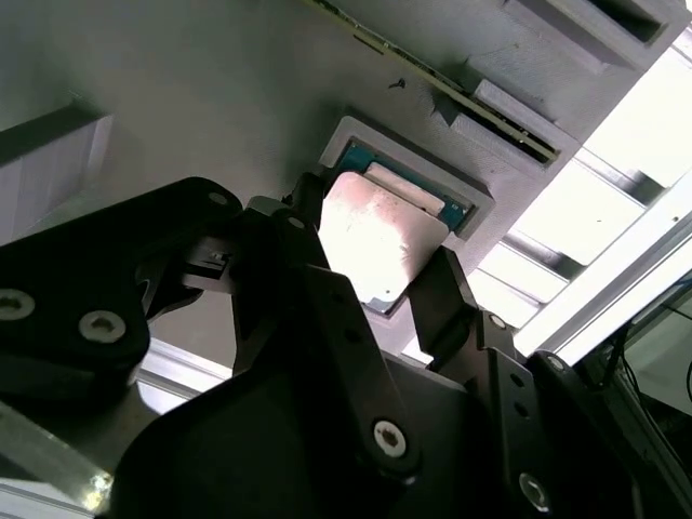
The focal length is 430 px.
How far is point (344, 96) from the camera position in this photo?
13.7 centimetres

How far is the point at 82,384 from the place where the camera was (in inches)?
2.39

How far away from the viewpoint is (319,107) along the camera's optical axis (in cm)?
13.9

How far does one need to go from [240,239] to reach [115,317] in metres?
0.047

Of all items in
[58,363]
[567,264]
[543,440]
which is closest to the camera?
[58,363]

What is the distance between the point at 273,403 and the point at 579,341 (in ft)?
0.568

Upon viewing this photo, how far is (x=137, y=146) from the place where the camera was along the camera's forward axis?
14.9 cm

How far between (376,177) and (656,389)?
141.9cm

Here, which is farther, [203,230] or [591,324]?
[591,324]

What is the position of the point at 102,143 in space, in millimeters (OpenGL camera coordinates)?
(-84, 39, -146)

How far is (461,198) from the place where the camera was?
0.142 metres

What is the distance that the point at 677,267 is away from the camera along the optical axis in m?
0.172

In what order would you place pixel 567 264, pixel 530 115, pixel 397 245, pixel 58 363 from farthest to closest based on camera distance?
pixel 567 264 → pixel 397 245 → pixel 530 115 → pixel 58 363

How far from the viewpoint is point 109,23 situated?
129 mm

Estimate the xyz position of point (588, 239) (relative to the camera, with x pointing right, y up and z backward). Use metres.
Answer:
(0.096, 0.007, -0.168)

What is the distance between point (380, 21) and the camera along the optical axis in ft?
0.409

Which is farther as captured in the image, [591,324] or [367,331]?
[591,324]

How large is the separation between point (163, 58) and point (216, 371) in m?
0.148

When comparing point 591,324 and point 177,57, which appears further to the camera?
point 591,324

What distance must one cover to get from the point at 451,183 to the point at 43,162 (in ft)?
0.399

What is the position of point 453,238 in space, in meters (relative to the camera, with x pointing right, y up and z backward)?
(0.041, 0.007, -0.160)

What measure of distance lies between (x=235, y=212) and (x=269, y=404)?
2.25 inches

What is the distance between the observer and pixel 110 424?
0.206ft
